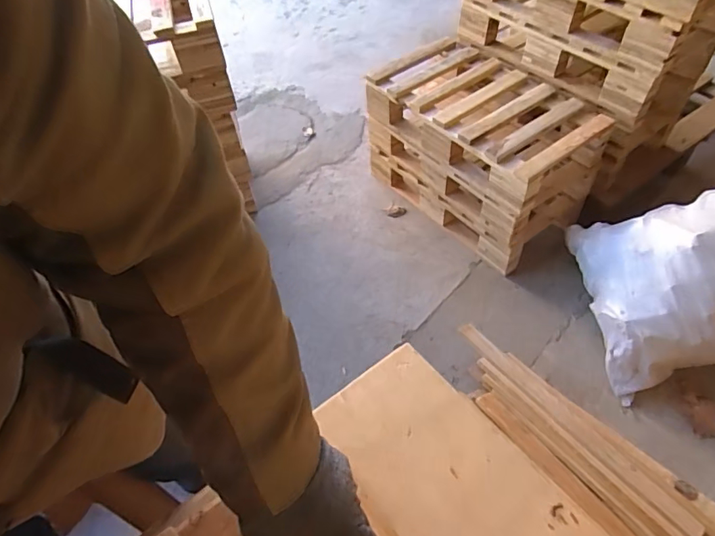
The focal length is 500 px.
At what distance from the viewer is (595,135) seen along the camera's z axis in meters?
1.327

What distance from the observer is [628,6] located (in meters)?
1.222

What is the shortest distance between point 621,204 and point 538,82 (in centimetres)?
50.0

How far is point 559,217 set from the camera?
1504 mm

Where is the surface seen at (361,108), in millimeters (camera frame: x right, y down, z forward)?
(15, -666, 2087)

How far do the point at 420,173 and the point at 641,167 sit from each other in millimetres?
721

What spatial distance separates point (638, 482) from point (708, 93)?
1.543m

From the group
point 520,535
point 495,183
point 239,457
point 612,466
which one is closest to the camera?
point 239,457

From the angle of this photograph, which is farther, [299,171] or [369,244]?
[299,171]

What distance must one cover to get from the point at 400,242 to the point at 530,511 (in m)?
1.143

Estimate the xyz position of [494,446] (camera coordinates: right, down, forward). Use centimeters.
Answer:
(16.4, 21.5, 59.9)

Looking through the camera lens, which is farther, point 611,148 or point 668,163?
point 668,163

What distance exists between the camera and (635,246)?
1.185 metres

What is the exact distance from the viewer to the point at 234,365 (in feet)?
1.168

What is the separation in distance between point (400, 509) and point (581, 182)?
1188 millimetres

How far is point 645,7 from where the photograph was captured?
119.2cm

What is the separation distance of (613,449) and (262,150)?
59.54 inches

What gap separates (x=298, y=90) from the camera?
2236 millimetres

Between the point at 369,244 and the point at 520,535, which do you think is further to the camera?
the point at 369,244

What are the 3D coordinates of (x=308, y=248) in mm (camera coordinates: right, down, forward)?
(-156, -62, 1593)

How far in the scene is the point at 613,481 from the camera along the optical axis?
1.051m

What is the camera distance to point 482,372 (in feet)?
4.039

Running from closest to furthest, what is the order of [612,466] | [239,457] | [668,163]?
[239,457], [612,466], [668,163]
